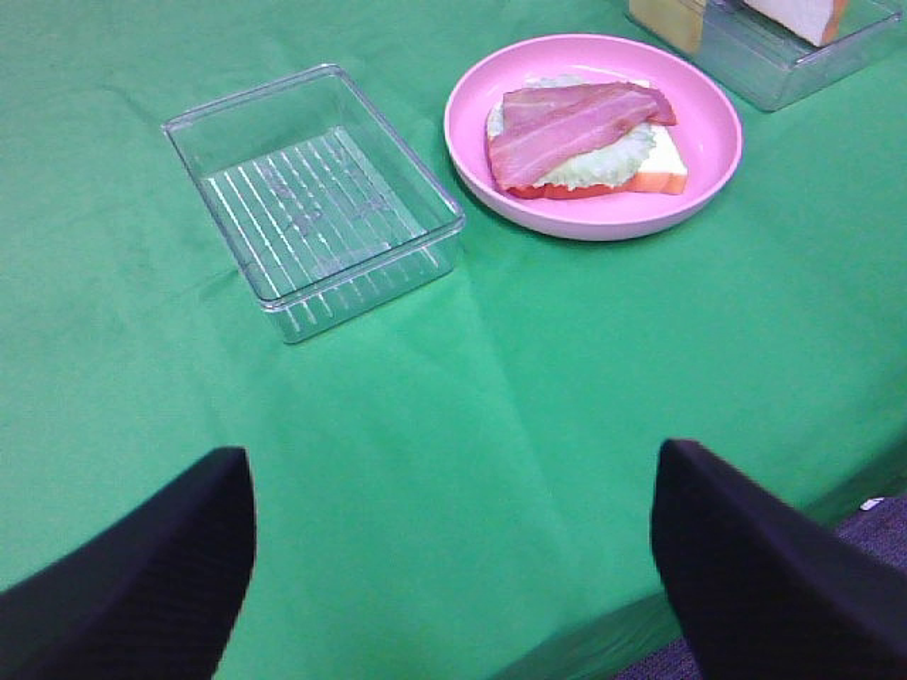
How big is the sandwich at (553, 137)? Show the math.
True size ~ 13.1 cm
Edge pixels: (488, 141), (669, 132)
Size in pixels = sqrt((669 - 488)**2 + (141 - 132)**2) = 181 px
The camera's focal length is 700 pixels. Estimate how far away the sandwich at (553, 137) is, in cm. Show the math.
Distance = focal length * true size / size in pixels = 700 * 13.1 / 181 = 50.7 cm
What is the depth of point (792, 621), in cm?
7.8
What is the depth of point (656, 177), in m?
0.485
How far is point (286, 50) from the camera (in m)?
0.618
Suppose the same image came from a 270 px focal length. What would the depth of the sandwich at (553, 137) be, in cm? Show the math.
Distance = focal length * true size / size in pixels = 270 * 13.1 / 181 = 19.5 cm
